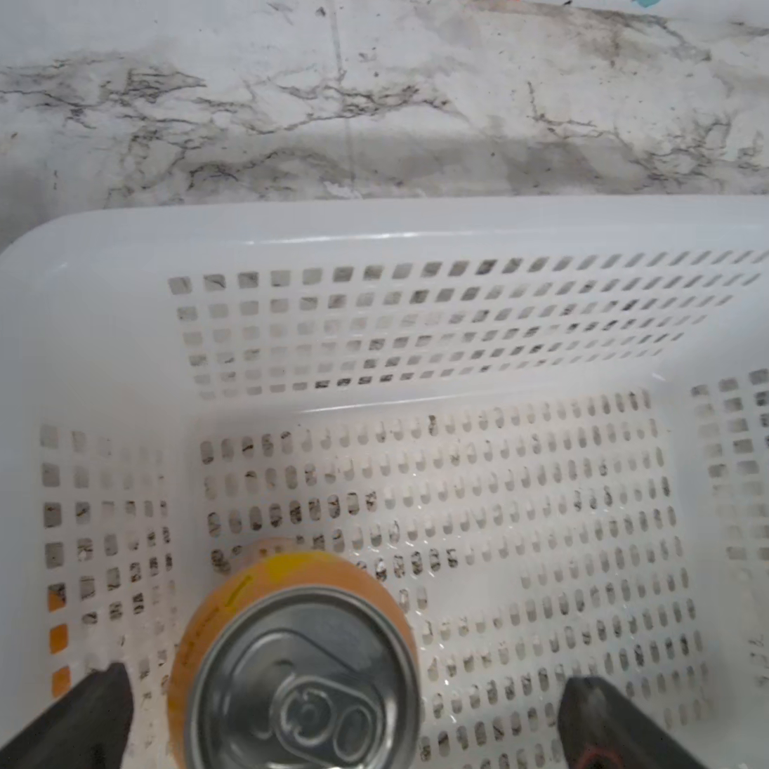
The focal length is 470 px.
Input: If I wanted my jaws lined up with the white basket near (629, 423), how far would I slide sideways? Tell me briefly.
Output: Something like 16.4 centimeters to the right.
Input: how much further does the gripper need to advance to be level with the orange can near (292, 680)
Tell me briefly.
Output: Around 1.0 centimeters to go.
Input: How far should the hand move laterally to line up with the orange can near (292, 680)? Tell me briefly.
Output: Close to 1.2 centimeters to the left.
